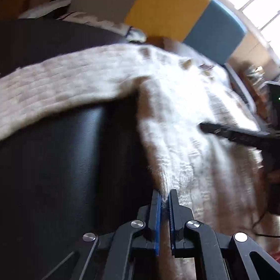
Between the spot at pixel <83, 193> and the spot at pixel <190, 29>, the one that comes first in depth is the spot at pixel <83, 193>.
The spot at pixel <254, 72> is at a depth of 106.9 cm.
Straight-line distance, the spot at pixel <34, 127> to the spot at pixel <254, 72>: 163.8 cm.
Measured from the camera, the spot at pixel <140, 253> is 6.0 cm away.
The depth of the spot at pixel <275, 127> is 15.8 cm.
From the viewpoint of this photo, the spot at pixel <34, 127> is 15.9 cm away.
